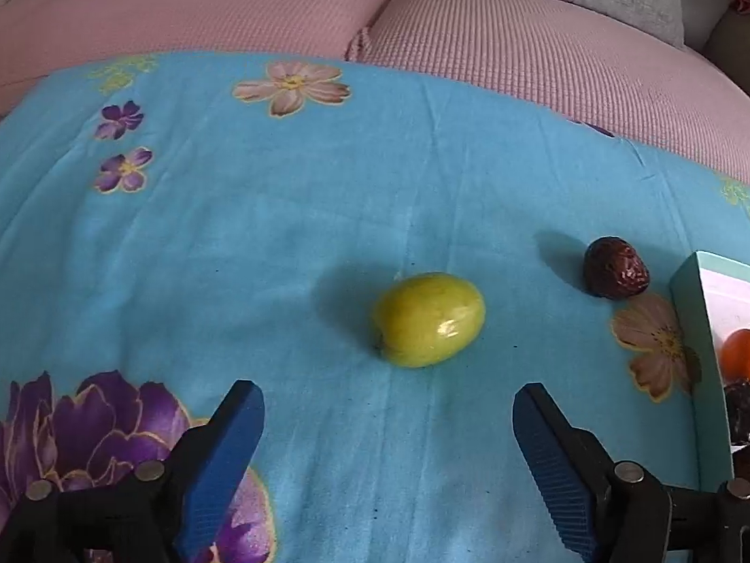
1. Which is farther out, the blue cloth at (241, 216) or the green fruit at (428, 318)?
My answer is the blue cloth.
2. I'd like to know the width of the green fruit at (428, 318).
It's about 49 mm across.
3. Estimate how far the dark date at (615, 267) lies from the blue cloth at (241, 216) in the physical scene.
Close to 202 mm.
4. depth of the dark date at (615, 267)
The depth is 199 mm.
